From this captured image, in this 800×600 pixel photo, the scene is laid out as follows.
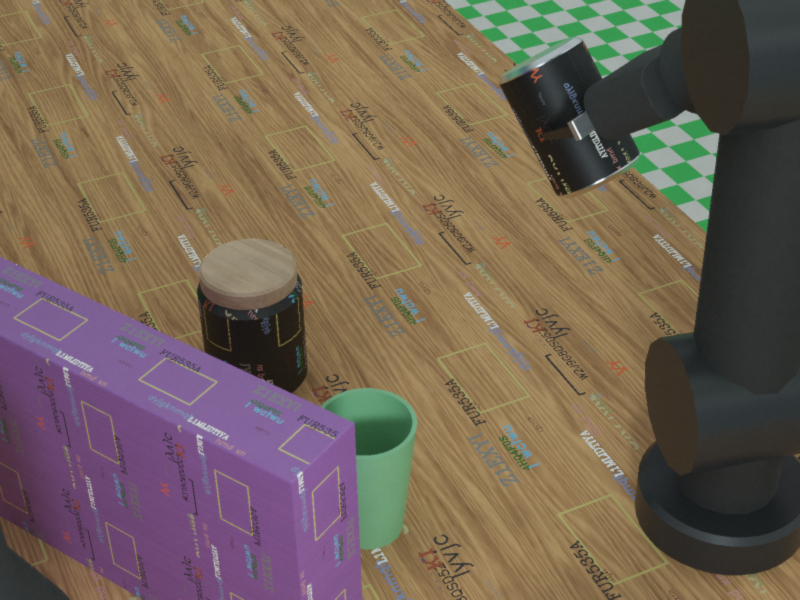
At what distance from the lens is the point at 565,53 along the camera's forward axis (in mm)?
1101

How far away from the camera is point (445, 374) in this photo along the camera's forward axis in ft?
3.550

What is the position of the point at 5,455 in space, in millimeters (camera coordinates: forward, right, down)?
(919, -252, 99)

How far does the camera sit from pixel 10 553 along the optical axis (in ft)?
2.071

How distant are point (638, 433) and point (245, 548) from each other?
1.130 ft

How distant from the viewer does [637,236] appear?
122.0 centimetres

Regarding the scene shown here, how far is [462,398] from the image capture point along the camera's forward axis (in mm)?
1061

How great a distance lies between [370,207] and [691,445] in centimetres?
47.4

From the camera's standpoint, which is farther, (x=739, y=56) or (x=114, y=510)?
(x=114, y=510)

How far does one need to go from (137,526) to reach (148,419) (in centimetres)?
10.3

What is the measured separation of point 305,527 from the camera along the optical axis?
77.2 cm

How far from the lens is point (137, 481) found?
836 millimetres

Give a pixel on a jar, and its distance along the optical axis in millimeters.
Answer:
[254, 310], 1003 millimeters

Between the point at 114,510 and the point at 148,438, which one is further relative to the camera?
the point at 114,510

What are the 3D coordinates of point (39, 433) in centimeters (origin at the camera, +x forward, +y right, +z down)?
(87.5, -22.0, 8.1)

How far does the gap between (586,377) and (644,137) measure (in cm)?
161.8

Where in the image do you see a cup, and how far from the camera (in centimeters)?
(382, 471), 89.2 centimeters

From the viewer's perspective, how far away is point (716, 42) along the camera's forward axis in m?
0.741

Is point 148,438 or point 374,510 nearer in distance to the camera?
point 148,438
